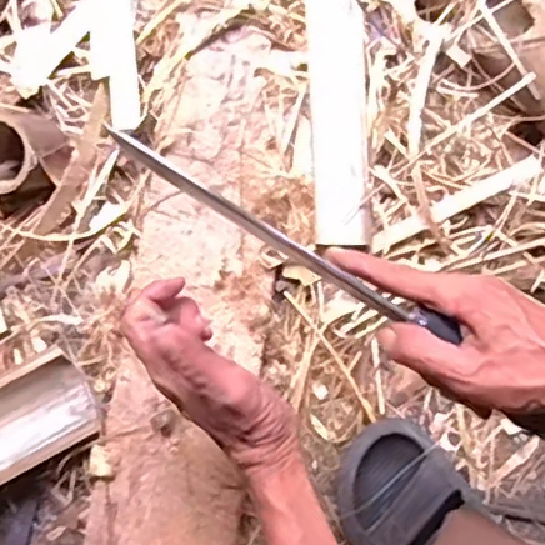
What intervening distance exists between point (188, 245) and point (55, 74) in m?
0.226

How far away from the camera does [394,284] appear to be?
423 mm

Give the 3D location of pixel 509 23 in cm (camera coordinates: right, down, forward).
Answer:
(21.8, -22.9, 66.0)

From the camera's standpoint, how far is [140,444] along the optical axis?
63.2 cm

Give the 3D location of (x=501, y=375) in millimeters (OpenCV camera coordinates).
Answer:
(121, 54, 385)

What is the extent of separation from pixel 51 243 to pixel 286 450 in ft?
1.123

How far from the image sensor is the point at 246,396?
0.428 metres

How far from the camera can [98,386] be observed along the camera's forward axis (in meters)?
0.672

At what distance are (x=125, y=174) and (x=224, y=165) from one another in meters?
0.106

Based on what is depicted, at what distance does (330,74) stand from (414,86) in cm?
7.5

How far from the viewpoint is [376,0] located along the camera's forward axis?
666 mm

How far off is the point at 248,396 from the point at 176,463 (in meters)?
0.225

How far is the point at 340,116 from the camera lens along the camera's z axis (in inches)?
25.09

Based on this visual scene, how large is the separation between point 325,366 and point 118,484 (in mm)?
198

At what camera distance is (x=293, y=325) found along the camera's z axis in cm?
65.4

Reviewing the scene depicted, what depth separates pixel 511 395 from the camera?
0.386 m

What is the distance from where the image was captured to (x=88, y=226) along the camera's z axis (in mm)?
696

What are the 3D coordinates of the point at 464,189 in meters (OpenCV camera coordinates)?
(0.170, -0.073, 0.643)
